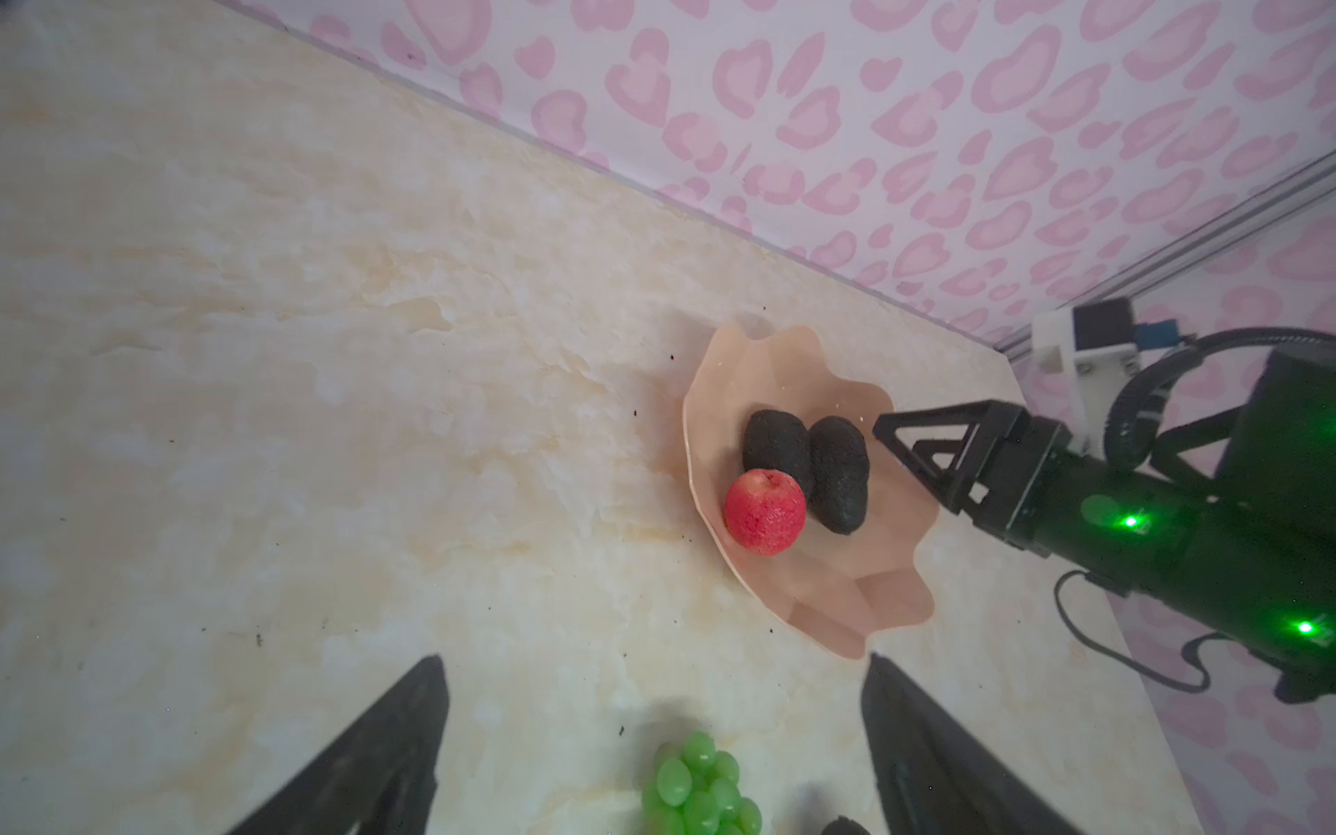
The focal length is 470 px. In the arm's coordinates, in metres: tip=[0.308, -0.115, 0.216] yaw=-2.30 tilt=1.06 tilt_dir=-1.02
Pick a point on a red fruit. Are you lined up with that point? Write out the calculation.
Red fruit: at (762, 502)
Spot straight below the gripper: (471, 701)
Gap right in the picture ≈ 0.168 m
Gap up in the picture ≈ 0.112 m
Picture right, in the arm's axes = (cos(yaw), sin(yaw)) = (cos(-2.30), sin(-2.30)) = (-0.666, -0.746)
Picture up, in the arm's axes = (-sin(yaw), cos(yaw)) = (0.746, -0.666)
Move = gap right × picture right + gap up × picture up = 0.168 × (-0.666, -0.746) + 0.112 × (0.746, -0.666) = (-0.028, -0.200) m
Goal = tip + move = (0.308, -0.115) + (-0.028, -0.200) = (0.280, -0.315) m
Distance to move = √((-0.028)² + (-0.200)²) = 0.202 m
Lined up (within 0.02 m)? 0.202 ≥ 0.02, so no
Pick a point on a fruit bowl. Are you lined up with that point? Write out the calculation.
Fruit bowl: at (842, 586)
Spot straight below the gripper: (471, 701)
Gap right in the picture ≈ 0.263 m
Gap up in the picture ≈ 0.072 m
Picture right, in the arm's axes = (cos(yaw), sin(yaw)) = (cos(-2.30), sin(-2.30)) = (-0.666, -0.746)
Picture up, in the arm's axes = (-sin(yaw), cos(yaw)) = (0.746, -0.666)
Move = gap right × picture right + gap up × picture up = 0.263 × (-0.666, -0.746) + 0.072 × (0.746, -0.666) = (-0.121, -0.244) m
Goal = tip + move = (0.308, -0.115) + (-0.121, -0.244) = (0.187, -0.359) m
Distance to move = √((-0.121)² + (-0.244)²) = 0.272 m
Lined up (within 0.02 m)? 0.272 ≥ 0.02, so no
